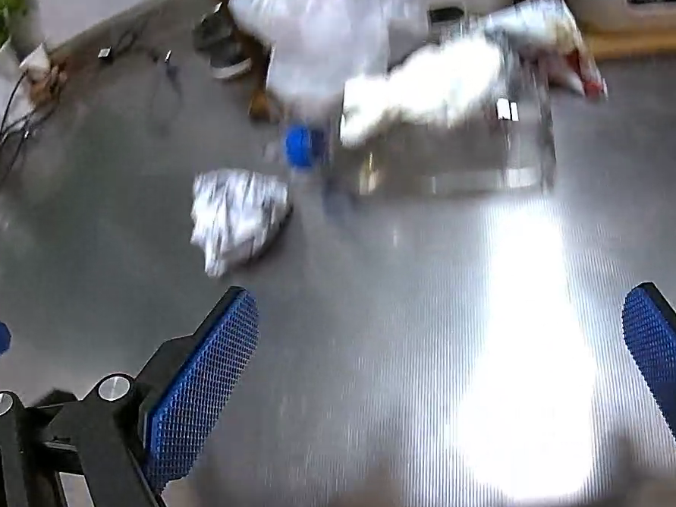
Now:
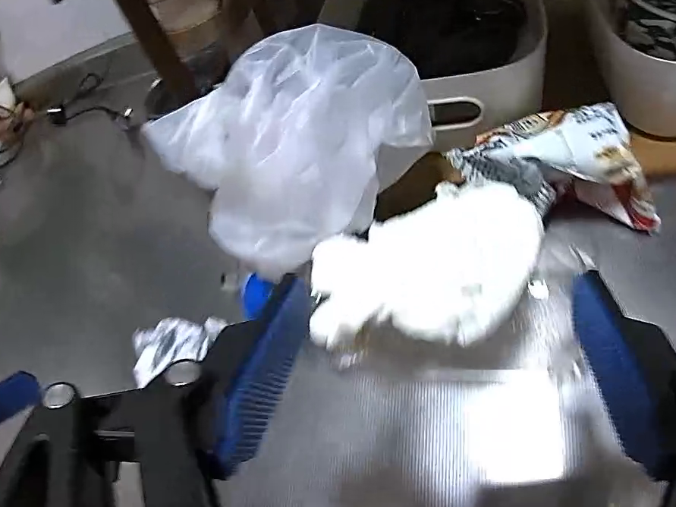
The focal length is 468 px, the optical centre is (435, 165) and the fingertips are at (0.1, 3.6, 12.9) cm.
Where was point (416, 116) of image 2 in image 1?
[415, 7]
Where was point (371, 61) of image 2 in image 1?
out of view
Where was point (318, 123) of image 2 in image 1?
[349, 1]
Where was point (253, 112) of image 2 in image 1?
out of view
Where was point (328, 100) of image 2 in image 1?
out of view
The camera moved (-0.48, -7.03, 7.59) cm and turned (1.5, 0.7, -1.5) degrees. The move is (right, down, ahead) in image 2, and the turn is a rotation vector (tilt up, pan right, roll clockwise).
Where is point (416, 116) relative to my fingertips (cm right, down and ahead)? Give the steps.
Same point in image 1: (415, 7)
Lens distortion: too large to triangulate
Depth ≈ 21.2 cm
Right of the camera = (x − centre x) × depth / focal length = (416 − 435) × 21.2 / 468 = -0.9 cm
Down from the camera = (y − centre y) × depth / focal length = (116 − 165) × 21.2 / 468 = -2.2 cm
From the fingertips = (right, down, depth) − fingertips = (-0.9, -2.2, 21.2) − (0.1, 3.6, 12.9) = (-1.0, -5.8, 8.3) cm
Between the fingers? no
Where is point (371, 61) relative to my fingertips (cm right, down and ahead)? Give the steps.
Same point in image 1: out of view, so can't triangulate
Depth ≈ 19.1 cm
Right of the camera = (x − centre x) × depth / focal length = (371 − 435) × 19.1 / 468 = -2.6 cm
Down from the camera = (y − centre y) × depth / focal length = (61 − 165) × 19.1 / 468 = -4.2 cm
From the fingertips = (right, down, depth) − fingertips = (-2.6, -4.2, 19.1) − (0.1, 3.6, 12.9) = (-2.7, -7.8, 6.2) cm
Between the fingers? no
